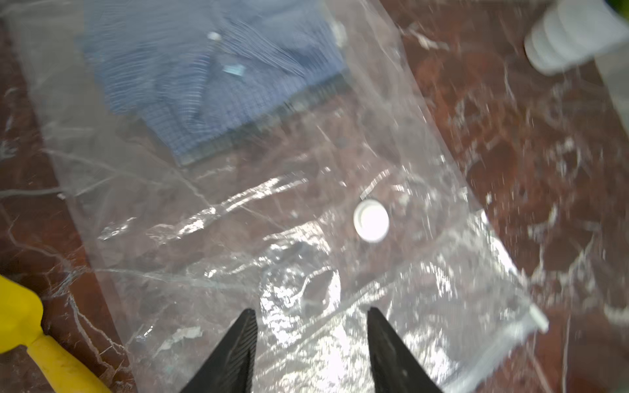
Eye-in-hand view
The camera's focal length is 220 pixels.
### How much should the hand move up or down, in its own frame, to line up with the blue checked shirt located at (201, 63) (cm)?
Go 10 cm up.

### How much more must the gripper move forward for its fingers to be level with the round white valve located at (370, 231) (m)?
0.20 m.

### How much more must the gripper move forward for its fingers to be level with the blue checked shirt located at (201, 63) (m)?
0.25 m.

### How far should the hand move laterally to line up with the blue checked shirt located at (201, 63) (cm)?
Looks like 14 cm left.

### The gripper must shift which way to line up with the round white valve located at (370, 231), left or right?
Right, as far as I can tell.

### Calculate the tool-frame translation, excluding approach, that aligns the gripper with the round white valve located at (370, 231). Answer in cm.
The gripper should go 8 cm right and 10 cm down.

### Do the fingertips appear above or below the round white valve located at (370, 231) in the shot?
In the shot, the fingertips are below the round white valve located at (370, 231).

